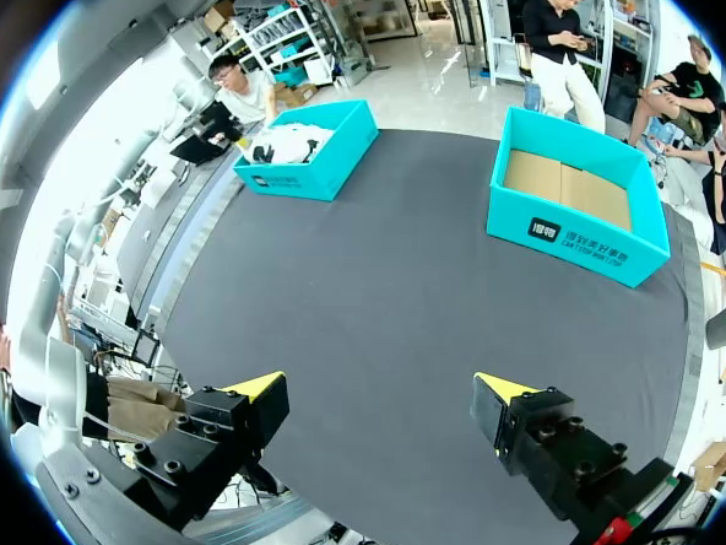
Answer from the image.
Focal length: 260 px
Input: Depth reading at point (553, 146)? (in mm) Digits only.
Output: 451
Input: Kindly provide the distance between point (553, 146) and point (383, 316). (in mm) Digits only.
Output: 586
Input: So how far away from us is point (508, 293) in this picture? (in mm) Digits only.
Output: 413
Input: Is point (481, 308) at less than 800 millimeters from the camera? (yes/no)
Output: yes
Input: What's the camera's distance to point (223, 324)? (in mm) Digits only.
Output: 628
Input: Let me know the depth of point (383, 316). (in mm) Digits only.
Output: 483
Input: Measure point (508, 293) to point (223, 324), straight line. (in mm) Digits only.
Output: 691
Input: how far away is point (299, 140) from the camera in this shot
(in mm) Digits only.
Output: 651
